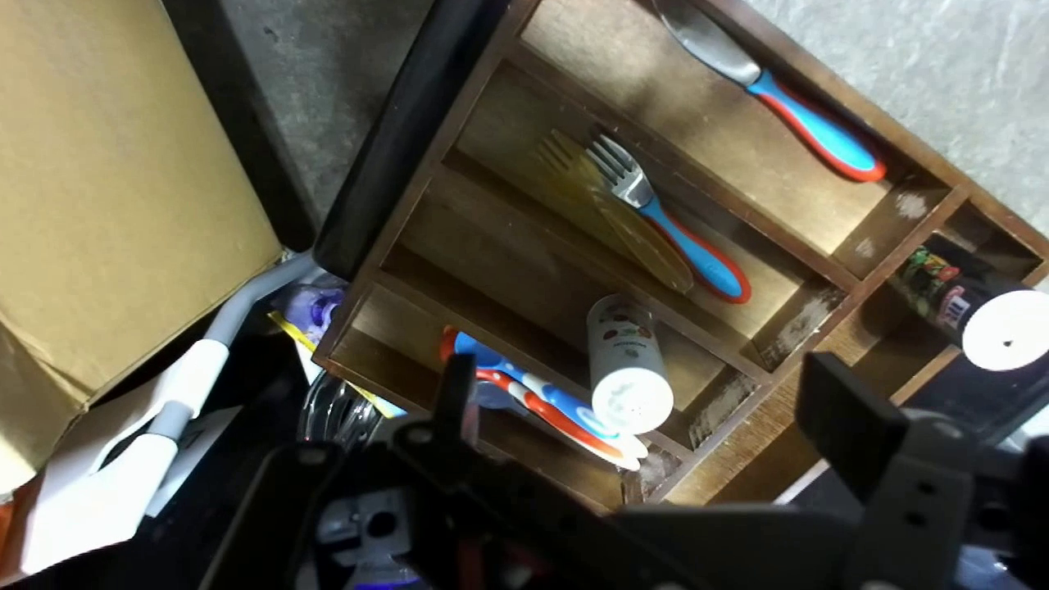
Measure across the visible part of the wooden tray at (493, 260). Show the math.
Actual size ~ 31.1 cm
Opposite edges: (434, 127), (902, 400)
Apparent size = sqrt((902 - 434)**2 + (400 - 127)**2) = 542 px
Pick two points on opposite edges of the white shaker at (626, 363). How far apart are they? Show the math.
Actual size ~ 3.8 cm
Opposite edges: (589, 366), (662, 361)
Apparent size = sqrt((662 - 589)**2 + (366 - 361)**2) = 73 px
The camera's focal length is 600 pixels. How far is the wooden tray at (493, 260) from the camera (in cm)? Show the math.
Distance from the camera = focal length * actual size / apparent size = 600 * 31.1 / 542 = 34.4 cm
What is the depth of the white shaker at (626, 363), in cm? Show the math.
Distance from the camera = focal length * actual size / apparent size = 600 * 3.8 / 73 = 31.2 cm
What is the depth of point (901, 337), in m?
0.373
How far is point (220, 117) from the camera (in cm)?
104.7
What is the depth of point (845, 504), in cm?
43.9
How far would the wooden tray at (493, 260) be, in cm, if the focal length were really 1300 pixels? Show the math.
Distance from the camera = focal length * actual size / apparent size = 1300 * 31.1 / 542 = 74.6 cm
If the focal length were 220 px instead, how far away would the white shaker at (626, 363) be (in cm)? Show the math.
Distance from the camera = focal length * actual size / apparent size = 220 * 3.8 / 73 = 11.5 cm
